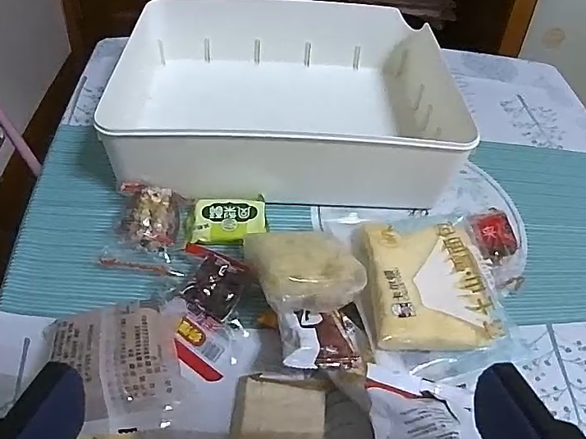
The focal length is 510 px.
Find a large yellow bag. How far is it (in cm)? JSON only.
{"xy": [431, 285], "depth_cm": 34.7}
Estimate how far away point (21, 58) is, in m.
1.282
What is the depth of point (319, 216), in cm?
43.2
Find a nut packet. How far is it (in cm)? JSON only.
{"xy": [152, 216], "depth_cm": 38.9}
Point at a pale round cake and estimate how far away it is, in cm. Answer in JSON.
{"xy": [304, 267], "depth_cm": 32.6}
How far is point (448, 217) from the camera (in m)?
0.438
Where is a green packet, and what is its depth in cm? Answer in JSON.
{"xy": [227, 221], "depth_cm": 40.4}
